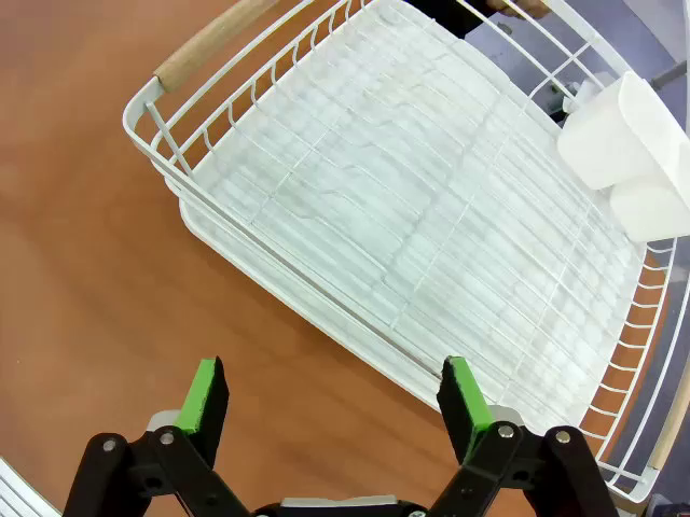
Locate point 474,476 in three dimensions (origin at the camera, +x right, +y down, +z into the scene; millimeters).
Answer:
(34, 55, 88)

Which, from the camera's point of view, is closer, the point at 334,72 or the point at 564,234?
the point at 334,72

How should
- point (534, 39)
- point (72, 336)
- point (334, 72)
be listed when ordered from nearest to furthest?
point (72, 336) → point (334, 72) → point (534, 39)

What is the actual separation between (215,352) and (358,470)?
0.499 ft

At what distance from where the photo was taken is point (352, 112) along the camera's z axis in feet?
1.066

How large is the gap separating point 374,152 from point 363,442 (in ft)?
0.801

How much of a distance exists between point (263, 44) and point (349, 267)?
0.224 m

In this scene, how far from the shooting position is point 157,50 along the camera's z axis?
0.987 ft

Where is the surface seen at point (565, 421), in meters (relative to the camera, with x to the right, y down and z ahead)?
(0.227, 0.161, 0.337)

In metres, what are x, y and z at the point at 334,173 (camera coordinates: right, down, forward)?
(-0.009, -0.076, 0.317)

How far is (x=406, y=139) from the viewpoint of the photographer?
0.332m

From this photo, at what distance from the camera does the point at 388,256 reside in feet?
1.044

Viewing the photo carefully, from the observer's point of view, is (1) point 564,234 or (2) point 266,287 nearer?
(2) point 266,287

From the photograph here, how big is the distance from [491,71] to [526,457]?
38.5cm

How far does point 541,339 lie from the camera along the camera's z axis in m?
0.337

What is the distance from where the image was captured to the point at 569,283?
13.88 inches

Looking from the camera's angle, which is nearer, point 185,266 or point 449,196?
point 185,266

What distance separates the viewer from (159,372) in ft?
0.902

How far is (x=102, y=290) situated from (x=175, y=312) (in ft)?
0.217

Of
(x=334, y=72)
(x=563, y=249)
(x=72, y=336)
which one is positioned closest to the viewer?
(x=72, y=336)

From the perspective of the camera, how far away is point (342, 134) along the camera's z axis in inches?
12.67

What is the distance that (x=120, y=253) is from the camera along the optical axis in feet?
0.914

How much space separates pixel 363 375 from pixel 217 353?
11.7 cm
